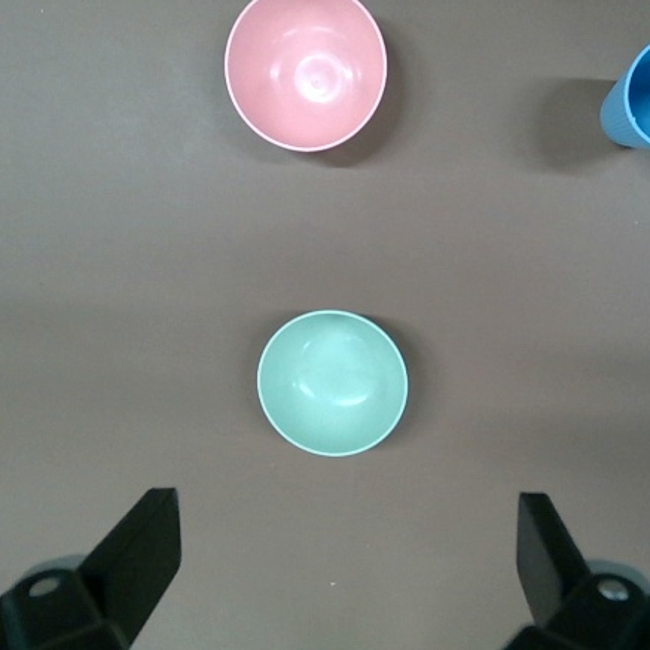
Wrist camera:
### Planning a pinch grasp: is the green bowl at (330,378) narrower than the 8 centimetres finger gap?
No.

